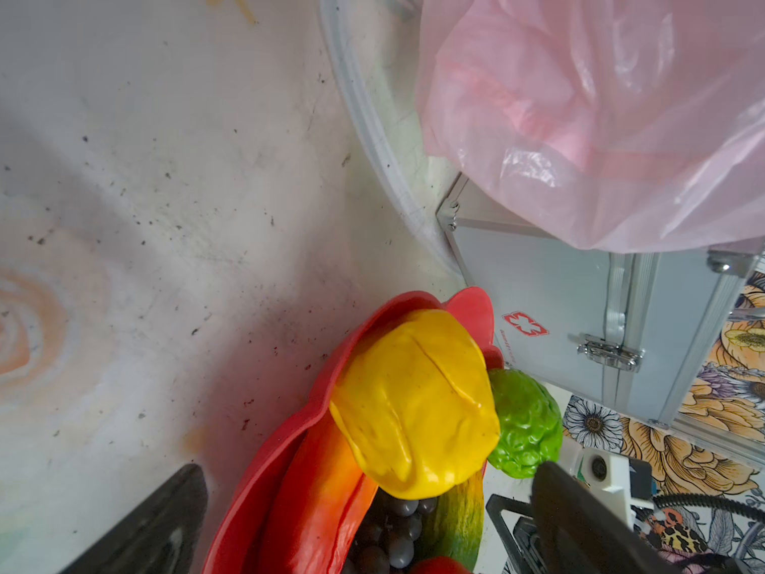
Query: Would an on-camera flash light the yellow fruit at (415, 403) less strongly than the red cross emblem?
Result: No.
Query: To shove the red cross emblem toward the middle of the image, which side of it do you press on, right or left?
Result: Right.
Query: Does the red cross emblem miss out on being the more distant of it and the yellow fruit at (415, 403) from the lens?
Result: No.
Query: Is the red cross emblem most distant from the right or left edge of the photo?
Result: Left.
